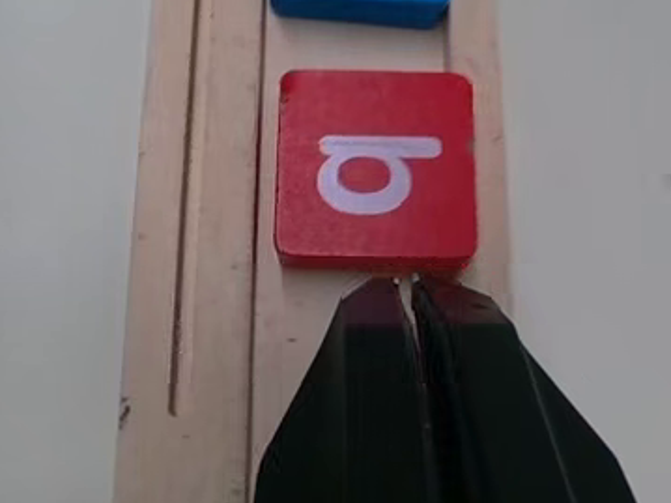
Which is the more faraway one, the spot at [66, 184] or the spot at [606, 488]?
the spot at [66, 184]
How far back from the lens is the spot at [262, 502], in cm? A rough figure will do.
approx. 7 cm
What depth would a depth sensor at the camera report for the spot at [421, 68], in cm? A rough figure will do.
approx. 13 cm
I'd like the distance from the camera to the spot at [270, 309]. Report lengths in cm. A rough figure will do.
approx. 12 cm
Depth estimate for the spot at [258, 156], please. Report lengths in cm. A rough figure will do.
approx. 12 cm
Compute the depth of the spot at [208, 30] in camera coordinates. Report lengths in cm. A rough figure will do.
approx. 12 cm
